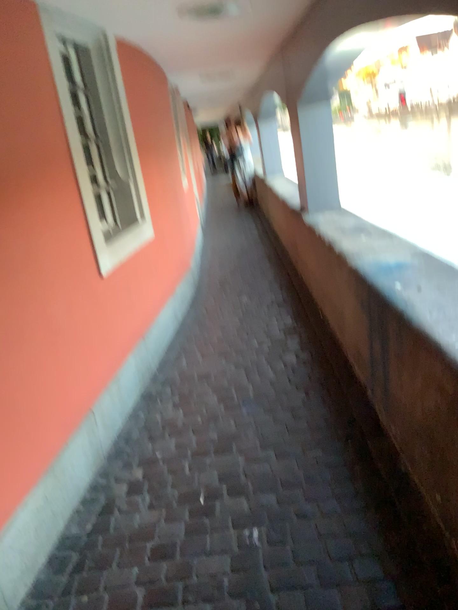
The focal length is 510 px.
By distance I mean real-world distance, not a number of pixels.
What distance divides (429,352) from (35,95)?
182cm

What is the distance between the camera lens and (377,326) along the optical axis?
6.97ft

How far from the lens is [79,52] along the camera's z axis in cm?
287

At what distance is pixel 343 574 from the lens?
1.56 metres

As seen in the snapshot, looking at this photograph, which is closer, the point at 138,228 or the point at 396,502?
the point at 396,502

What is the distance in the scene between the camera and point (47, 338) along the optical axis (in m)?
2.00

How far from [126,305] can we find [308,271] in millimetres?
1522

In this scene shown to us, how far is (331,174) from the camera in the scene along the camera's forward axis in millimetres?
4262

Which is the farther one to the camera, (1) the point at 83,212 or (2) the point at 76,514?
(1) the point at 83,212

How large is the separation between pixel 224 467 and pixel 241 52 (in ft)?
10.6

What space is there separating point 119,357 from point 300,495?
4.21ft

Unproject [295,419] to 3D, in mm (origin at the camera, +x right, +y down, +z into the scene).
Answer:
(324, 579, 2416)

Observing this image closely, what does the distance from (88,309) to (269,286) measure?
2.32 metres

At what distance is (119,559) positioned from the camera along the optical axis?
1.76 meters

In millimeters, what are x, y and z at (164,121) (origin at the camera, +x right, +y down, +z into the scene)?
(-557, -1556, 4449)

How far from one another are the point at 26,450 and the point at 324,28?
234cm

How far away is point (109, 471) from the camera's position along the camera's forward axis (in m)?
2.25

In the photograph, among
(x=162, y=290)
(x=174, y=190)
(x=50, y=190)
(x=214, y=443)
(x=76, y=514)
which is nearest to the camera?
(x=76, y=514)

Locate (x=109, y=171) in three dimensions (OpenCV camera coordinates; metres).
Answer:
(-0.75, -0.80, 3.20)

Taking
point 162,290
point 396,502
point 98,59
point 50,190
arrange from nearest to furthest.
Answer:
point 396,502, point 50,190, point 98,59, point 162,290

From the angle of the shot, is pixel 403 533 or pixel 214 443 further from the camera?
pixel 214 443

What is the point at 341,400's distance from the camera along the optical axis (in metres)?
2.51

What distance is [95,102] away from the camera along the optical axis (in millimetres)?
3074
